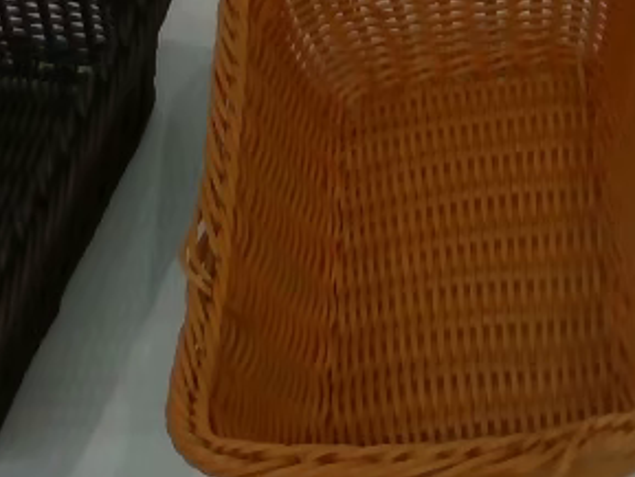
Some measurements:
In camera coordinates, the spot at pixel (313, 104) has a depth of 62.4 cm.
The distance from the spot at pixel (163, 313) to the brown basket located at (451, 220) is 13.5 cm.
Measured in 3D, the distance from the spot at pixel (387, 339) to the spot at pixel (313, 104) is 12.7 cm.
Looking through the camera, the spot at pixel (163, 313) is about 60.5 cm away.
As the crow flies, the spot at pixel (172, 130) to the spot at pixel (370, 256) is 13.7 cm.
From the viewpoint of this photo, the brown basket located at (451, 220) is 58.6 cm away.
